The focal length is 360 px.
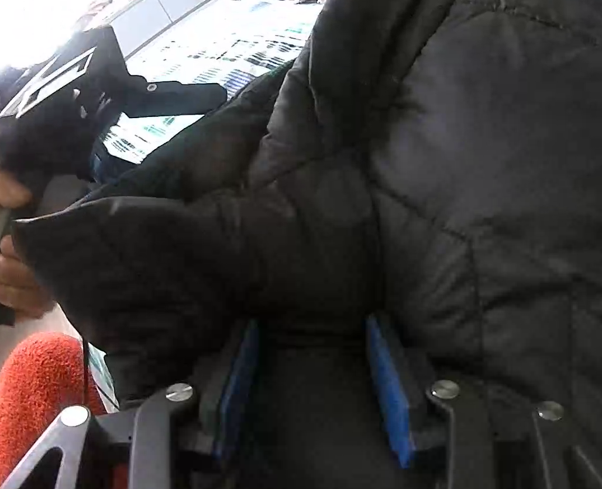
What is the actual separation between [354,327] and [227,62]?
16.75 inches

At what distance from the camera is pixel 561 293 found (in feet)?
0.301

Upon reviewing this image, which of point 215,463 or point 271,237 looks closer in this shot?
point 215,463

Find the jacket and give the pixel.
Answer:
[519,174]

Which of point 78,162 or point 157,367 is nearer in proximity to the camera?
point 157,367

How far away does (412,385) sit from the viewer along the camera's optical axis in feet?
0.267

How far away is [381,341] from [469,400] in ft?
0.117

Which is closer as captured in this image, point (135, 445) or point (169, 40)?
point (135, 445)

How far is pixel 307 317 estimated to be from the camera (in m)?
0.122

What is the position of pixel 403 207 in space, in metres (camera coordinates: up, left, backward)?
(0.013, -0.037, -0.123)

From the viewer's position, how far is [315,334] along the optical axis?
0.123 m

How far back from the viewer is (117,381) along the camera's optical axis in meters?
0.107

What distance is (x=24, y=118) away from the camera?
0.154 metres

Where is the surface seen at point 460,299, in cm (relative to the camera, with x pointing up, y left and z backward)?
(-1.8, -5.2, -10.8)

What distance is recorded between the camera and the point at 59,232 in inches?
3.59

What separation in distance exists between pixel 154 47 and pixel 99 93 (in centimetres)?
59.1

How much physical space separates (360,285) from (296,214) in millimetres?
33

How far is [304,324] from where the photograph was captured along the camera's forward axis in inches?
4.84
